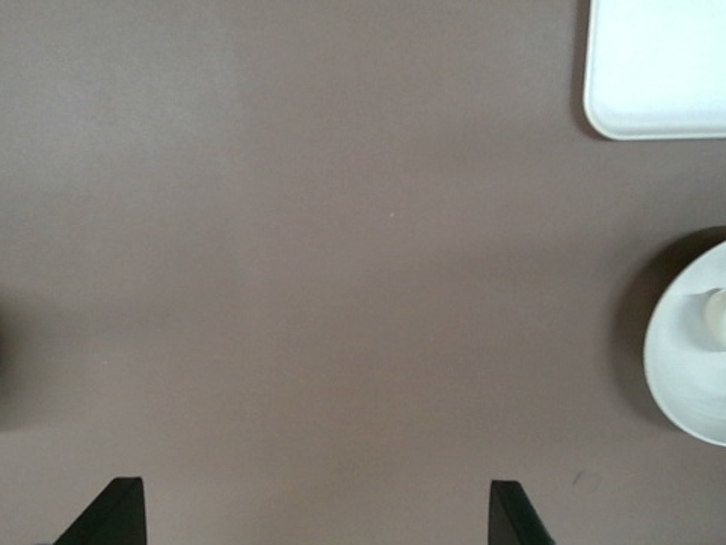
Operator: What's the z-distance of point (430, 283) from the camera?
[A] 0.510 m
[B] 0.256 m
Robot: A
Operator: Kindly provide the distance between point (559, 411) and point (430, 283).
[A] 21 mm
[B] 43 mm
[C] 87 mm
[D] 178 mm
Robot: D
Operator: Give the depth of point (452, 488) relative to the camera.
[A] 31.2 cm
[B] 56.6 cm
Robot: B
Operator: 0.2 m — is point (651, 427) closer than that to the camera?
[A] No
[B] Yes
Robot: A
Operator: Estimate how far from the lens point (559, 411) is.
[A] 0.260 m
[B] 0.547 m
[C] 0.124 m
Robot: B
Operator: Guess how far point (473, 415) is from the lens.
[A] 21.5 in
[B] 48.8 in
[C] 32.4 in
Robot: A
